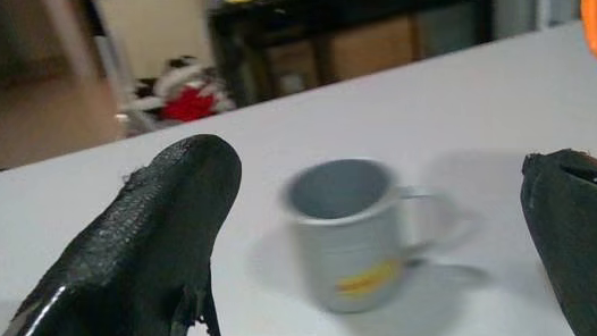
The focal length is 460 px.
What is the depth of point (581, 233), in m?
0.079
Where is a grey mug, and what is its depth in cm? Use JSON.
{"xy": [346, 237], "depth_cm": 27.3}
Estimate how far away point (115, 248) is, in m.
0.062
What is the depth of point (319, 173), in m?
0.333
